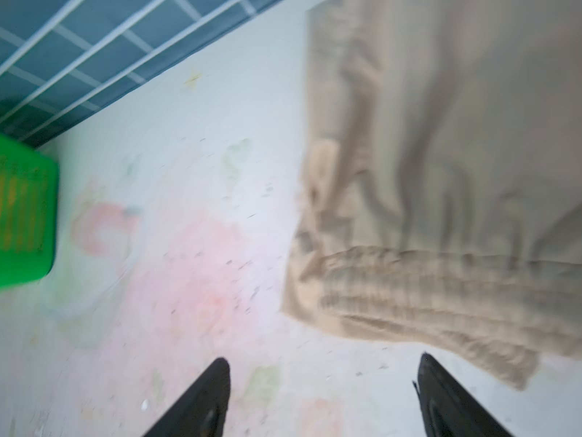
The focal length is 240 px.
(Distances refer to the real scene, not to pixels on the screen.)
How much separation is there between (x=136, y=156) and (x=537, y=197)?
0.439 meters

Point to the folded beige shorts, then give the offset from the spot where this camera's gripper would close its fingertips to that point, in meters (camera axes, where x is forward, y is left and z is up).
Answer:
(475, 182), offset (0.039, -0.096, 0.073)

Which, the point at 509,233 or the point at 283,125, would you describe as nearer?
the point at 509,233

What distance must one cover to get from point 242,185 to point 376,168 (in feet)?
0.513

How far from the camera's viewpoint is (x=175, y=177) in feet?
1.085

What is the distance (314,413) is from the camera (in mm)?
199

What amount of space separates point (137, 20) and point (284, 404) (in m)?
0.438

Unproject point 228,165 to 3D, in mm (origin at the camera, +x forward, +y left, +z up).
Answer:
(289, 67, 54)

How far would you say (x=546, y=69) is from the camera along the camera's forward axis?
0.381ft

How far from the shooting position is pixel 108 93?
1.476 ft

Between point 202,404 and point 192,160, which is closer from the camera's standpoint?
point 202,404

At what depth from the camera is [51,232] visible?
451 millimetres

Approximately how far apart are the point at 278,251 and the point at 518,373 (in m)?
0.187

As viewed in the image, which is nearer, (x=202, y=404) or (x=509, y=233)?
(x=202, y=404)

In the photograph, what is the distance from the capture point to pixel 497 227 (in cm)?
12.2

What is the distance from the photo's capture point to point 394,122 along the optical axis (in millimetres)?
155

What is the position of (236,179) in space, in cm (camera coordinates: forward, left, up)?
(28.0, 5.7, 3.9)

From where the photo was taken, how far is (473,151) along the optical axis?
5.25 inches
